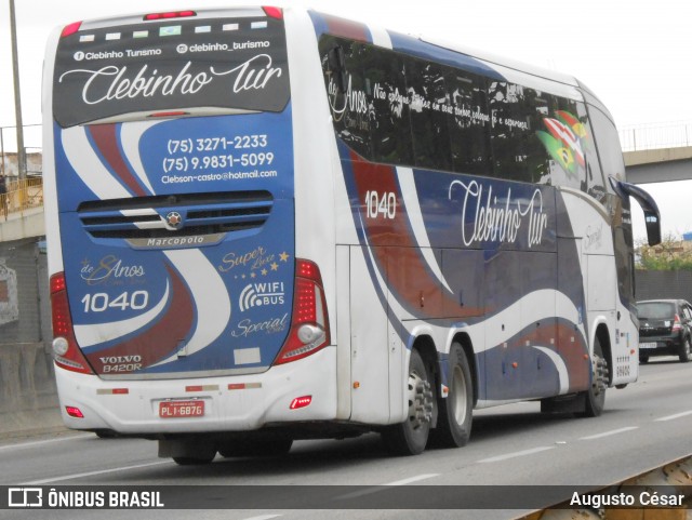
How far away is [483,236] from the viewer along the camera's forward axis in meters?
16.8

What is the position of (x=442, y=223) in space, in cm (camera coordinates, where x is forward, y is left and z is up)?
(1572, -97, 37)

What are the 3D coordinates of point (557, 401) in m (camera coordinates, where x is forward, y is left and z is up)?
(20.52, -2.75, -1.85)

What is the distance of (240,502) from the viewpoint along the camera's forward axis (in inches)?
452

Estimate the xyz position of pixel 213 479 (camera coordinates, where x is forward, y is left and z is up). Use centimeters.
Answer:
(1352, 114, -189)

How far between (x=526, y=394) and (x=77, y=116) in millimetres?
6655

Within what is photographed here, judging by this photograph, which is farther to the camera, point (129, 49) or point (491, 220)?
point (491, 220)

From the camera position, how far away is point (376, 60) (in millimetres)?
14625

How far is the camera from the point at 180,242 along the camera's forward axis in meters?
13.3

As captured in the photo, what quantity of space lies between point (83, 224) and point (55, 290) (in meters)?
0.65

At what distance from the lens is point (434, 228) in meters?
15.5

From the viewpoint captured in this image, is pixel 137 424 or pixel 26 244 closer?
pixel 137 424

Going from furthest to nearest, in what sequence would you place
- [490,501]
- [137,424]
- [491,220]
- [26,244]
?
[26,244] → [491,220] → [137,424] → [490,501]

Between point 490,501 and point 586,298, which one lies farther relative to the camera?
point 586,298

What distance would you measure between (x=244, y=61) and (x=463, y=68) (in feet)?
13.1

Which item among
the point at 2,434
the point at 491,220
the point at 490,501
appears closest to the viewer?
the point at 490,501

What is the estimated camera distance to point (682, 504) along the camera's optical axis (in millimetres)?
9570

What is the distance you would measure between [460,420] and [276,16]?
486 cm

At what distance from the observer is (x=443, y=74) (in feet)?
53.0

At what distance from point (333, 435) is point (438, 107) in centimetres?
365

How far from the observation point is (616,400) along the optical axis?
966 inches

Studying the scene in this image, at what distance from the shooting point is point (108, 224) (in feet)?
44.4

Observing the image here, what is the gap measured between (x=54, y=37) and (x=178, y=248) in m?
2.27
